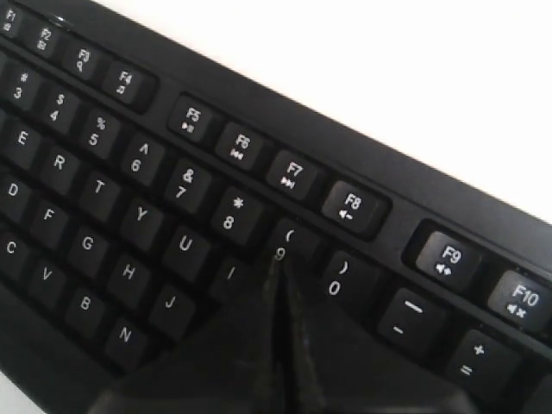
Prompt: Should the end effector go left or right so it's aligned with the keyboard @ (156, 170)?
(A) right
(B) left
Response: B

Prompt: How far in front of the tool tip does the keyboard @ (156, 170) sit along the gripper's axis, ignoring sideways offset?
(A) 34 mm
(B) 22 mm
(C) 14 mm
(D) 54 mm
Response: A

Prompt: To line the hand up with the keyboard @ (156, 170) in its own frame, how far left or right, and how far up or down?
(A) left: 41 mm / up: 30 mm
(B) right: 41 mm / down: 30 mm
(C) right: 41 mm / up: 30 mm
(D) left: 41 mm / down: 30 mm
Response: A

